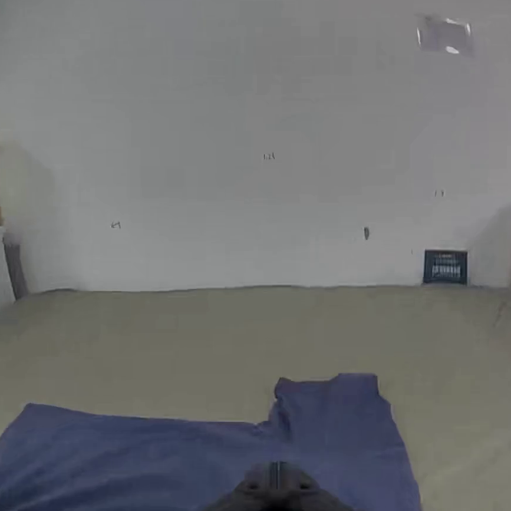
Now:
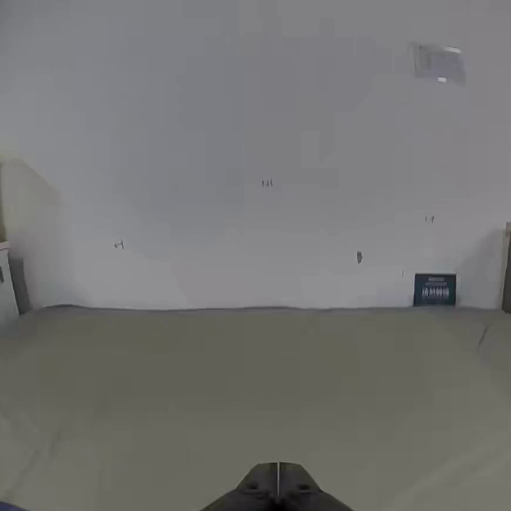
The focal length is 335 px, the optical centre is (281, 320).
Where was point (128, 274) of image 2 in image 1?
[127, 255]
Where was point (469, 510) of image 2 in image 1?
[496, 500]
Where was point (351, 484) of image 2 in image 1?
[365, 472]
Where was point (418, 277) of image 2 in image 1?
[428, 254]
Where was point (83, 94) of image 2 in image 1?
[79, 74]
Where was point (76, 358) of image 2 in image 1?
[70, 341]
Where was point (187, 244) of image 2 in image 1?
[187, 222]
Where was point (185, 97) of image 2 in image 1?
[183, 72]
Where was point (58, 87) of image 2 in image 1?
[52, 69]
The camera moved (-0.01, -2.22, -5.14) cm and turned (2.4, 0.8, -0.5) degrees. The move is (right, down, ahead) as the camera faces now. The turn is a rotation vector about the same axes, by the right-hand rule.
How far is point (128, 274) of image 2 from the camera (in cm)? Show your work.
Same point in image 1: (127, 255)
Lens distortion: too large to triangulate
Depth ≈ 131.7 cm
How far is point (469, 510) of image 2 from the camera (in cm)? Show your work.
Same point in image 1: (496, 500)
Lens distortion: too large to triangulate
Depth ≈ 34.9 cm
